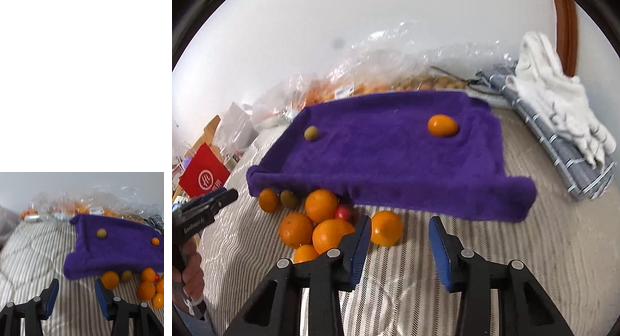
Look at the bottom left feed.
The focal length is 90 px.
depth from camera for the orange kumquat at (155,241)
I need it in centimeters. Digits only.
26.6
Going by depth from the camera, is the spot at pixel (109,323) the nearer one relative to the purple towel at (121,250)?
yes
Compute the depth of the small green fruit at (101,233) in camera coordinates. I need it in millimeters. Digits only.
252
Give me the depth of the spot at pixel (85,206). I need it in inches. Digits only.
13.7
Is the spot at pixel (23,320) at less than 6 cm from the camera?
no
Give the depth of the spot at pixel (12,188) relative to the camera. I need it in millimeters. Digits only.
293
